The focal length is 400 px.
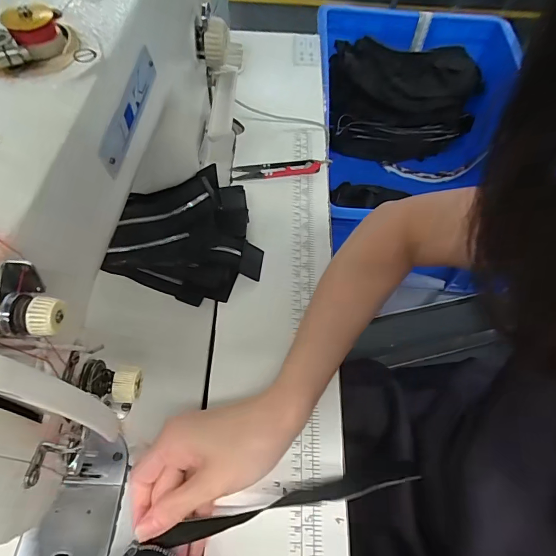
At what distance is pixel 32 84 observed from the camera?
199mm

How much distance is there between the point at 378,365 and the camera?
57.9cm

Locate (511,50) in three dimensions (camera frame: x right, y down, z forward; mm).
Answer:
(501, -487, 862)

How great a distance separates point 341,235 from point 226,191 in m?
0.178

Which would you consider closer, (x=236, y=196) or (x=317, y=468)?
(x=317, y=468)

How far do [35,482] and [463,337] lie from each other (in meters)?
1.087

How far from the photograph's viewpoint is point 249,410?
0.273 metres

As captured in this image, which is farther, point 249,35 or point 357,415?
point 249,35

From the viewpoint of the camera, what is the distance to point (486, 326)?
1.111 metres

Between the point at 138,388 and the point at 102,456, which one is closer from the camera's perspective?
the point at 138,388

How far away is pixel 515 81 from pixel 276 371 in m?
0.945

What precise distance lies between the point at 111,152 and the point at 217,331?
19.2 centimetres

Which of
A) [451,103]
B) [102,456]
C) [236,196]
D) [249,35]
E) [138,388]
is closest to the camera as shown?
[138,388]

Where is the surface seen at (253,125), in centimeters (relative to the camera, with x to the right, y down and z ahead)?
(-3.2, -19.6, 51.8)

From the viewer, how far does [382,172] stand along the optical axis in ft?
2.739

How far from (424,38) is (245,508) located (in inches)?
35.48

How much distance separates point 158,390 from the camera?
1.114 ft

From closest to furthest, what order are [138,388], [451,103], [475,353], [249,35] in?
1. [138,388]
2. [249,35]
3. [451,103]
4. [475,353]

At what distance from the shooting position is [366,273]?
0.325 meters

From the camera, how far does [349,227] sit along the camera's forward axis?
524mm

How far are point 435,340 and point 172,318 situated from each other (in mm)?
884

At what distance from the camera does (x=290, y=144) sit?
0.506 meters

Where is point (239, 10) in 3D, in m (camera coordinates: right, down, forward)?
(-0.232, -1.628, 2.450)
